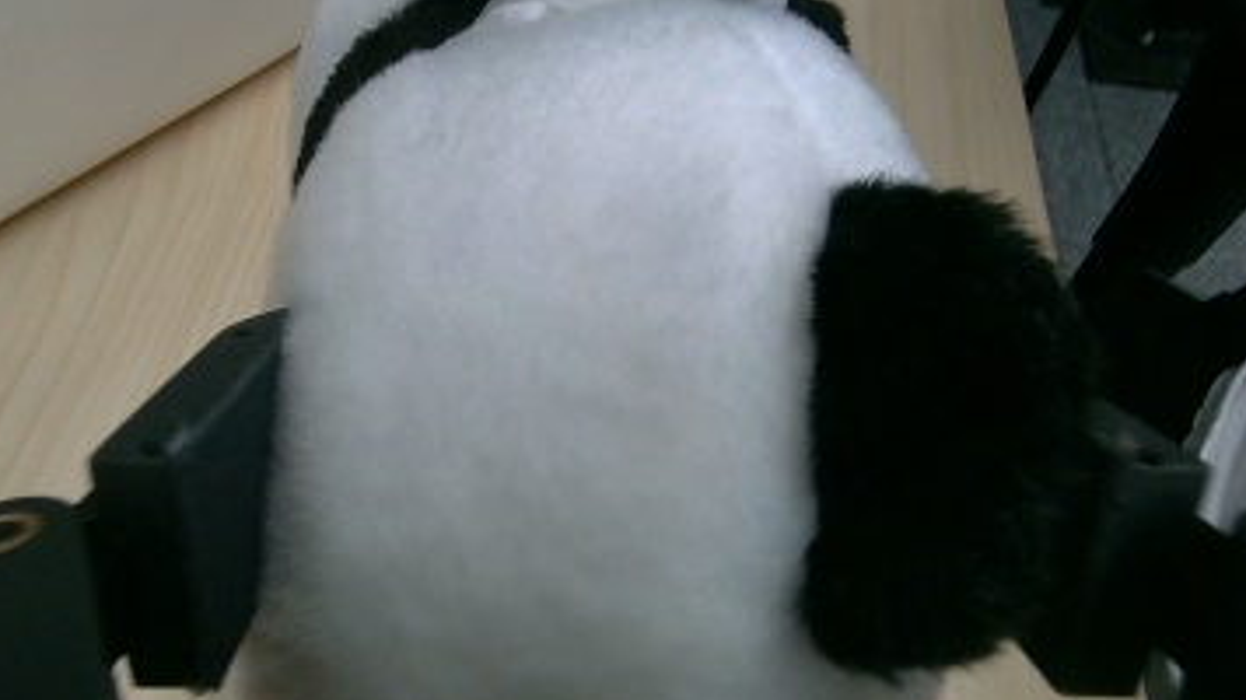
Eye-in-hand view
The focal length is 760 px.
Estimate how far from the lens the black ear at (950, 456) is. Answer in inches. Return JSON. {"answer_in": 2.3}
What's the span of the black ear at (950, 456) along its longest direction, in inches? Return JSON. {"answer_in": 1.5}
